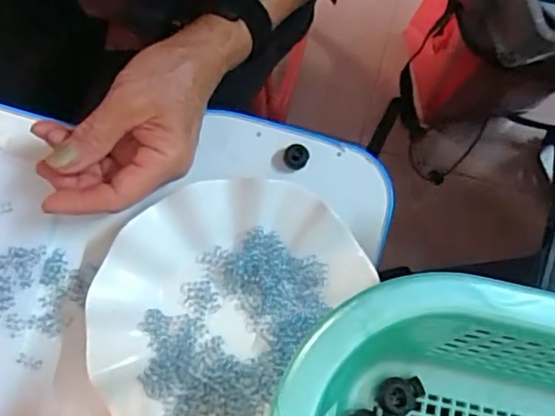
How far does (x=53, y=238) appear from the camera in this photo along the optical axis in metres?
0.394

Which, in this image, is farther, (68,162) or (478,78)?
(478,78)

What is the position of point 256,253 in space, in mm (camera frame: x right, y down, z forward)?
(-14, 30, 389)

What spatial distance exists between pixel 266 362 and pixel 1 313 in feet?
0.574

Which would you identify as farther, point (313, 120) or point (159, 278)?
point (313, 120)

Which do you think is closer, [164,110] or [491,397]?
[491,397]

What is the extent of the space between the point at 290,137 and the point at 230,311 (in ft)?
0.419

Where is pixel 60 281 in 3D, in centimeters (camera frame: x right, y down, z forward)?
(-14.7, 5.0, 39.3)

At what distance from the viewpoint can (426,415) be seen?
0.289 metres

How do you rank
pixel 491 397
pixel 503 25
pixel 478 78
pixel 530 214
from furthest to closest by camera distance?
1. pixel 530 214
2. pixel 478 78
3. pixel 503 25
4. pixel 491 397

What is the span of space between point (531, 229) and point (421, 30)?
423 mm

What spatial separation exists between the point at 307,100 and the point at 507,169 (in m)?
0.411

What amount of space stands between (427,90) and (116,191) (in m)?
0.824

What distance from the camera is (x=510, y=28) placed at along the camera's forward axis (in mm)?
760

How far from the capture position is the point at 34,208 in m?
0.397

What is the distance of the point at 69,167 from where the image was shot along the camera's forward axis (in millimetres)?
350

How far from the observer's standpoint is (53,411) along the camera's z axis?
0.381m

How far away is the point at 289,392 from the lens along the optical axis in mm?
198

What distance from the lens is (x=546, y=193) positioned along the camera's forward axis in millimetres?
1096

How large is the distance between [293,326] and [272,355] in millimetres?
23

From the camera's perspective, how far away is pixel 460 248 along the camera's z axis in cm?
115.0

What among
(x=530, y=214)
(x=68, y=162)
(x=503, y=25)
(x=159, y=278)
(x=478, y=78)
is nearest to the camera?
(x=68, y=162)

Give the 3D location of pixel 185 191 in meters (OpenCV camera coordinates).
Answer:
(-0.060, -0.011, 0.377)
